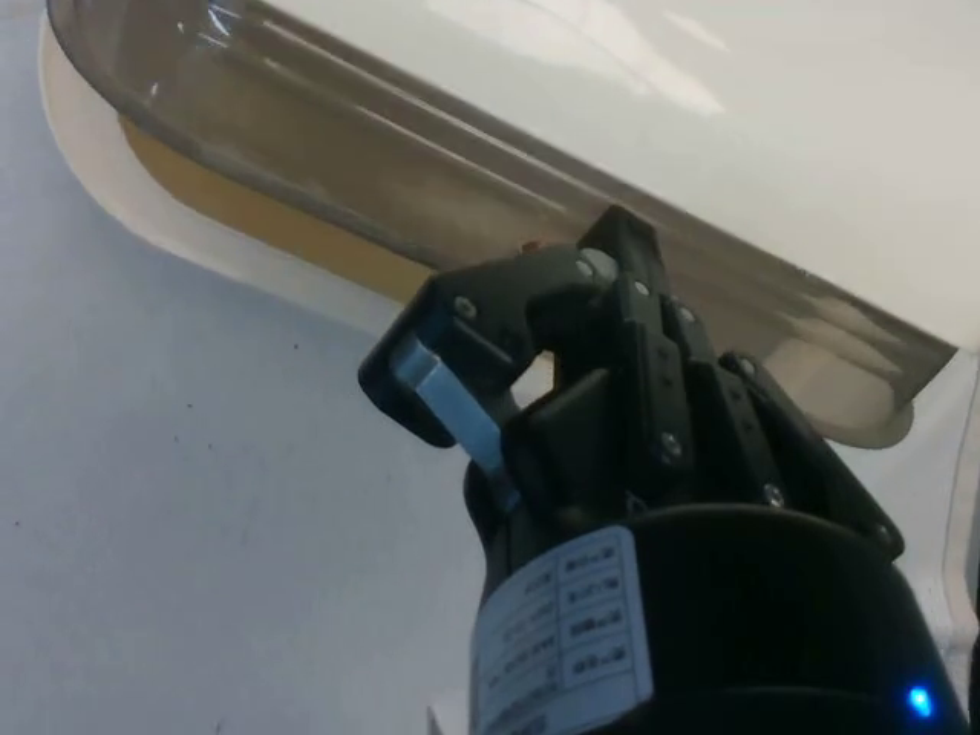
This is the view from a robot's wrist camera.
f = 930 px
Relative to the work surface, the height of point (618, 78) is 0.25m.
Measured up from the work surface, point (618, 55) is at 0.25m.
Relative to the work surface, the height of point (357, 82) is 0.25m.
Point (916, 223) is 0.25m above the work surface.
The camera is 0.49m above the work surface.
